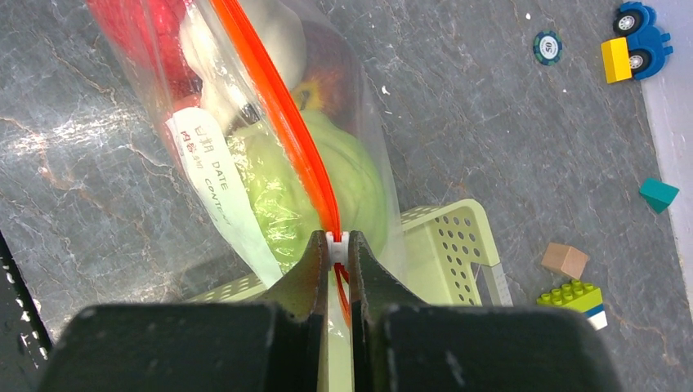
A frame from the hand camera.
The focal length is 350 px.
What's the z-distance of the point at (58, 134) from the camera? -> Approx. 28.4 cm.
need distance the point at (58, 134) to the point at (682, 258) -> Approx. 74.2 cm.
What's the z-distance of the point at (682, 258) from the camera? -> Approx. 48.6 cm.
